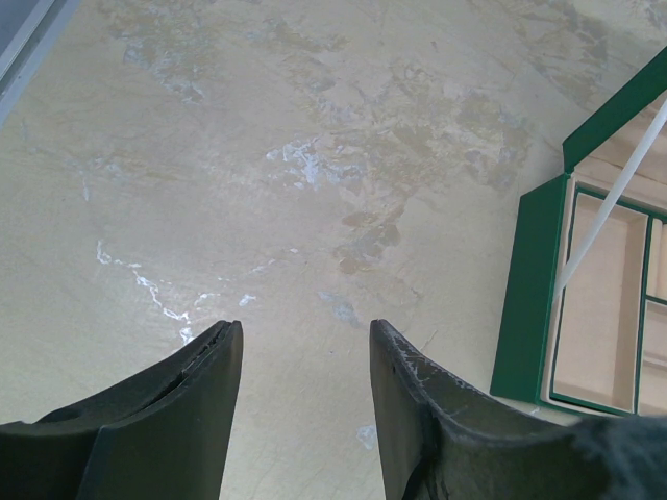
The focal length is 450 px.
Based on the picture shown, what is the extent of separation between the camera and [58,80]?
13.29 inches

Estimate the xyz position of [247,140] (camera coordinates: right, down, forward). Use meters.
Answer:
(-0.068, -0.087, 0.355)

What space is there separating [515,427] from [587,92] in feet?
1.496

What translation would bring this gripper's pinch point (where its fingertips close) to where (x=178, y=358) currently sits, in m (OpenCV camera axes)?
(-0.026, -0.001, -0.045)

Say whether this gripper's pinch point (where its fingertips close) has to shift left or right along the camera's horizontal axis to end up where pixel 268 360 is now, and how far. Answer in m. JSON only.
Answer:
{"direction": "left", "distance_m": 0.038}

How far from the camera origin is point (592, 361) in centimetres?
32.4

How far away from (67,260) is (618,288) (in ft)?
1.332

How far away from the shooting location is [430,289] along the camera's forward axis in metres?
0.357

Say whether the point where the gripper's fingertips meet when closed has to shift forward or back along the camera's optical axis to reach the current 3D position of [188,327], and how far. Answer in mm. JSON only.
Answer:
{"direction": "forward", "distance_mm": 170}

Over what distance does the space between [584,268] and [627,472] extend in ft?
1.156

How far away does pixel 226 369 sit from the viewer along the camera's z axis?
0.121 m

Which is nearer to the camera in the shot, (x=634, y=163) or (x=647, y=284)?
(x=634, y=163)

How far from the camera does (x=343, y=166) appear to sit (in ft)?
1.199

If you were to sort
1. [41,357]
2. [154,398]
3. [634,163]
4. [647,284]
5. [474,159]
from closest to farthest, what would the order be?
[154,398] → [634,163] → [41,357] → [647,284] → [474,159]

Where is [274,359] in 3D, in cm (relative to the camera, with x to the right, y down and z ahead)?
(-4.3, 8.0, 32.5)

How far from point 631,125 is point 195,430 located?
0.336m

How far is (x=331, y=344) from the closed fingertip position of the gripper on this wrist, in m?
0.192

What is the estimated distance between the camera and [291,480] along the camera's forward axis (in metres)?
0.310

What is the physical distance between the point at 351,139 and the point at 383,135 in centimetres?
2.7

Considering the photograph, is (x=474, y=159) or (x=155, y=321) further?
(x=474, y=159)

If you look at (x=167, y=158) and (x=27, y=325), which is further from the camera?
(x=167, y=158)

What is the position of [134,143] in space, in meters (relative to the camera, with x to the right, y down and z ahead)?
(-0.151, -0.081, 0.338)

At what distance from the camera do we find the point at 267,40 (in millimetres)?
377

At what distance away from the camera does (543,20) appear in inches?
17.16

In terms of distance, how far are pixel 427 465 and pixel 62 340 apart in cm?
31.1

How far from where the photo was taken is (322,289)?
1.121 feet

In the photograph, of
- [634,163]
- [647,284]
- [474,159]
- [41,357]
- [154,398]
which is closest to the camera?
[154,398]
